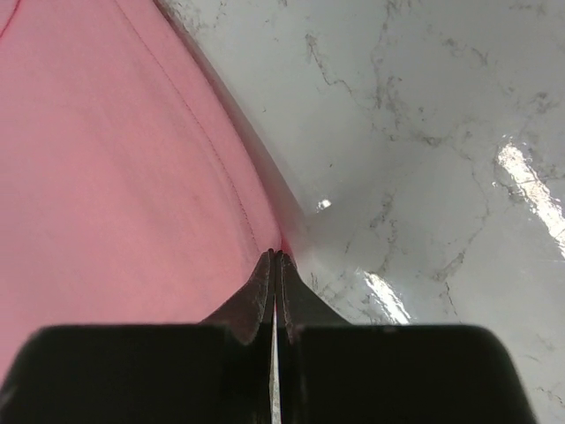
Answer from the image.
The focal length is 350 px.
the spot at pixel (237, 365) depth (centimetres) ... 4.4
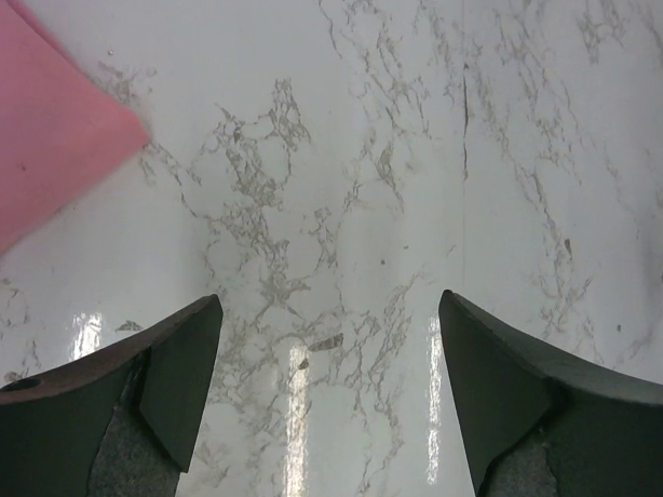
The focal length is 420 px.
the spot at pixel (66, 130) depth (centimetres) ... 22.5
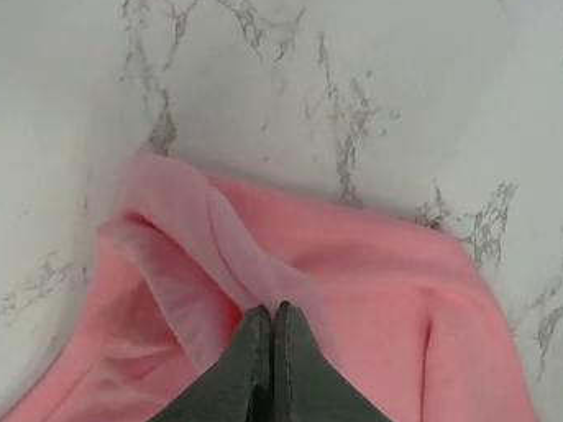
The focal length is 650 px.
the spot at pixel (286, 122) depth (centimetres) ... 31.4
